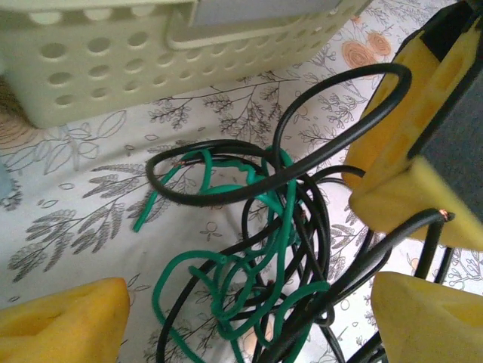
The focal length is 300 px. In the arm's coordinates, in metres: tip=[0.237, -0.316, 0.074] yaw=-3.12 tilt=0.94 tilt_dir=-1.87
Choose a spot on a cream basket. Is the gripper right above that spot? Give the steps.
Cream basket: at (79, 60)
Where the gripper would land: (210, 297)
Gap right in the picture ≈ -0.064 m
Gap up in the picture ≈ 0.076 m
Picture right, in the arm's axes = (cos(yaw), sin(yaw)) = (cos(-3.12), sin(-3.12)) = (-1.000, -0.022)
Picture up, in the arm's axes = (-sin(yaw), cos(yaw)) = (0.022, -1.000)
Move = gap right × picture right + gap up × picture up = -0.064 × (-1.000, -0.022) + 0.076 × (0.022, -1.000) = (0.066, -0.075) m
Target = tip + move = (0.237, -0.316) + (0.066, -0.075) = (0.303, -0.391) m
Distance to move = √(0.066² + (-0.075)²) = 0.100 m
Lined up (within 0.02 m)? 0.100 ≥ 0.02, so no
